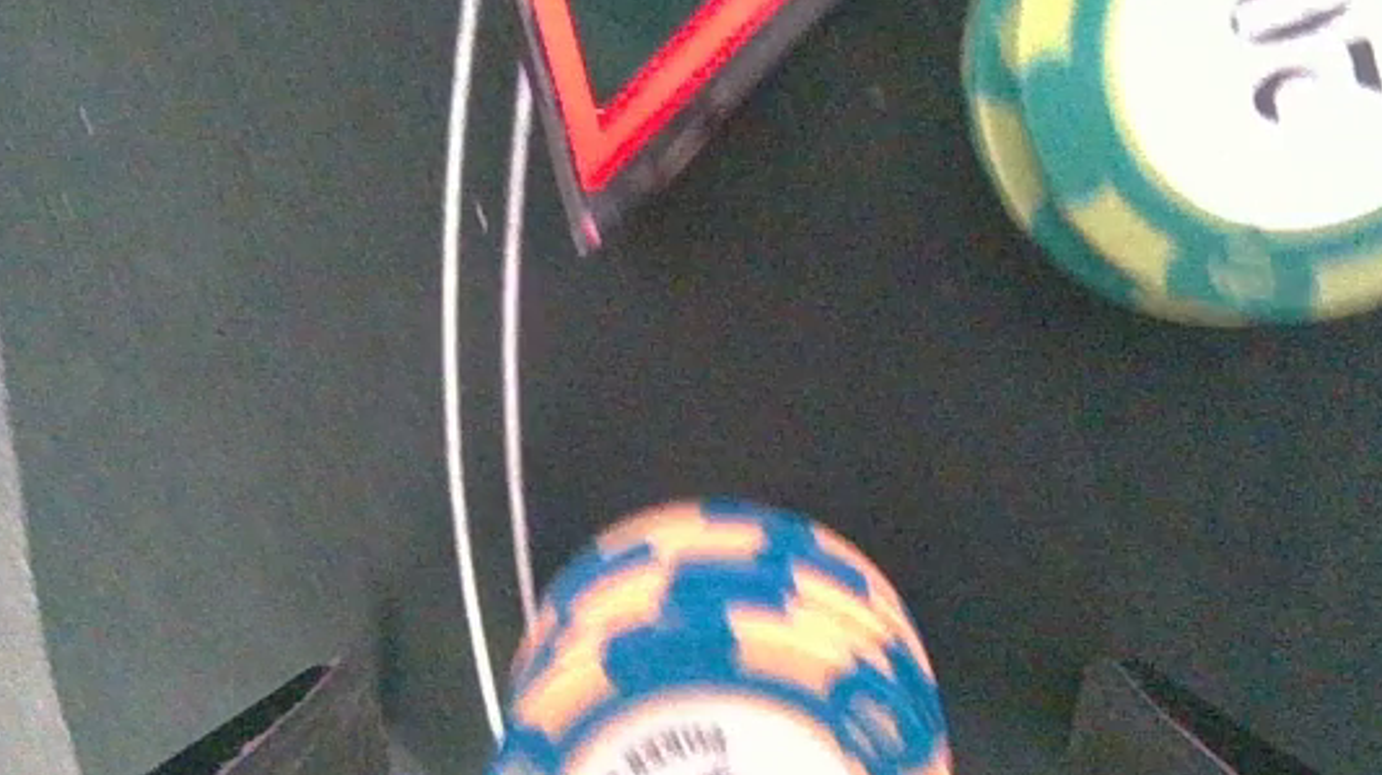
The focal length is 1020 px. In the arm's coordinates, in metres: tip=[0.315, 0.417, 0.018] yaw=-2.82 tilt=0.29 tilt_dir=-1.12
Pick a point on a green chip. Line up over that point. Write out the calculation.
Green chip: at (1271, 45)
Spot straight below the gripper: (729, 714)
Offset right in the picture ≈ 0.038 m
Offset up in the picture ≈ 0.058 m
Picture right, in the arm's axes = (cos(yaw), sin(yaw)) = (cos(-2.82), sin(-2.82)) = (-0.949, -0.316)
Picture up, in the arm's axes = (-sin(yaw), cos(yaw)) = (0.316, -0.949)
Move = offset right · picture right + offset up · picture up = 0.038 · (-0.949, -0.316) + 0.058 · (0.316, -0.949) = (-0.018, -0.067) m
Goal = tip + move = (0.315, 0.417) + (-0.018, -0.067) = (0.297, 0.350) m
Distance to move = √((-0.018)² + (-0.067)²) = 0.069 m
Lined up before moving (within 0.02 m)? 0.069 ≥ 0.02, so no
